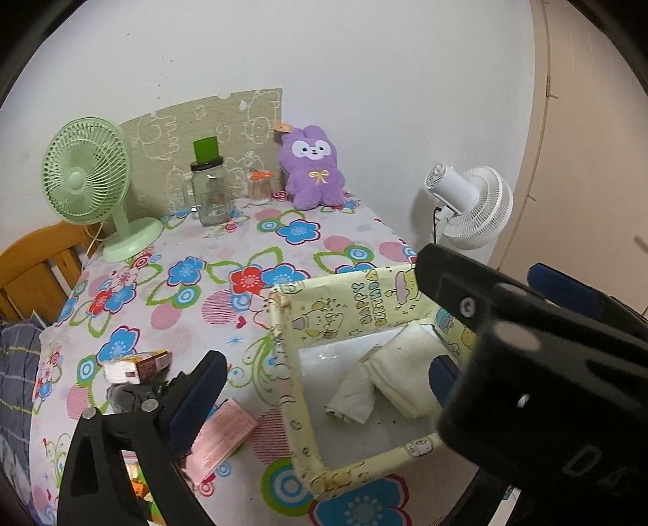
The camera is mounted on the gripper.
Q: What distance separates the surface at (165,252) from the camera (cm)? Answer in a sentence.
A: As far as I can tell, the surface at (165,252) is 41.6 centimeters from the camera.
Q: i need the depth for the surface at (501,168)
(in cm) Answer in a sentence.
A: From the lens, the surface at (501,168) is about 81.1 centimeters away.
Q: In the actual world, the surface at (154,412) is how far from the surface at (501,168) (cm)? Answer in a sentence.
A: The surface at (501,168) lies at a distance from the surface at (154,412) of about 123.9 centimeters.
Q: In this picture, how far from the camera is the surface at (154,412) (cm)? Answer in a sentence.
A: Looking through the camera, the surface at (154,412) is about 6.1 centimeters away.
Q: Find the depth of the surface at (254,247). (in cm) Answer in a sentence.
A: As far as I can tell, the surface at (254,247) is 42.4 centimeters from the camera.
Q: How far away does the surface at (283,493) sit from the point where this was shot (cm)? Answer in a sentence.
A: From where the picture was taken, the surface at (283,493) is about 15.3 centimeters away.
Q: Depth reading at the surface at (282,187) (cm)? Answer in a sentence.
A: The surface at (282,187) lies at roughly 63.3 centimeters from the camera.
